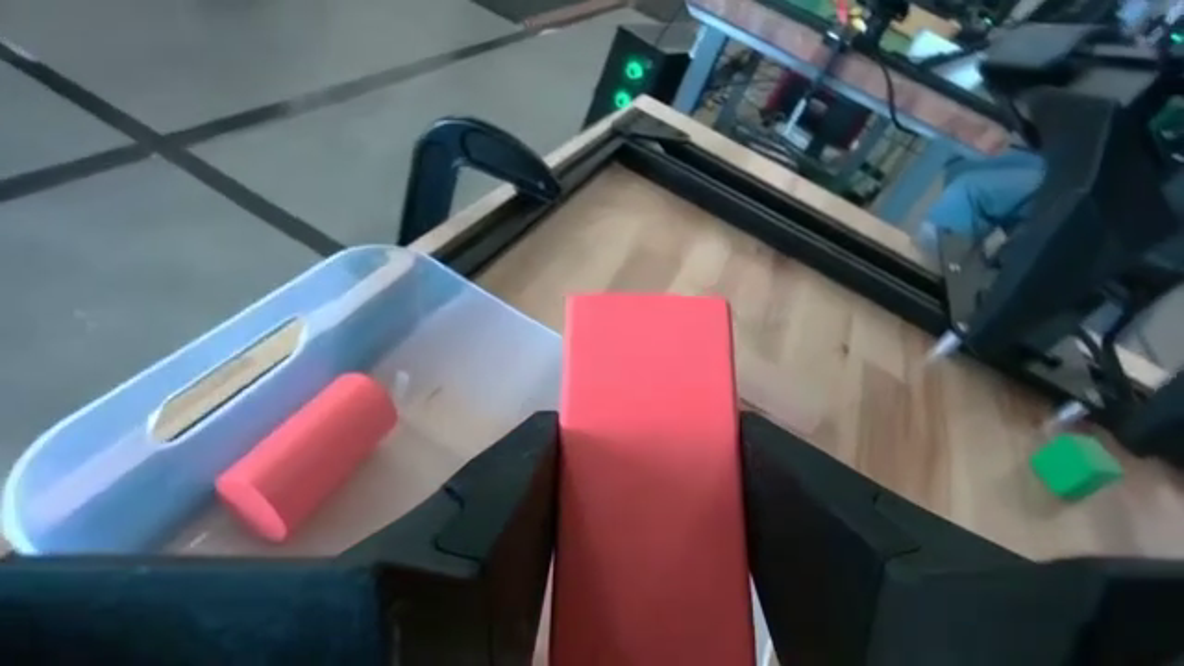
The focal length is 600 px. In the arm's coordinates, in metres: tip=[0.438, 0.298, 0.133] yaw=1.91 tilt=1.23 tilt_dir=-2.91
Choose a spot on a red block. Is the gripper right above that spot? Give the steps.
Red block: at (646, 444)
Spot straight below the gripper: (651, 443)
Offset right in the picture: about -0.005 m
Offset up in the picture: about -0.009 m
Picture right, in the arm's axes = (cos(yaw), sin(yaw)) = (cos(1.91), sin(1.91)) = (-0.333, 0.943)
Picture up, in the arm's axes = (-sin(yaw), cos(yaw)) = (-0.943, -0.333)
Move = offset right * picture right + offset up * picture up = -0.005 * (-0.333, 0.943) + (-0.009) * (-0.943, -0.333) = (0.010, -0.002) m
Goal = tip + move = (0.438, 0.298) + (0.010, -0.002) = (0.448, 0.296) m
Distance to move = sqrt(0.010^2 + (-0.002)^2) = 0.010 m
Lined up (within 0.02 m)? 0.010 < 0.02, so yes
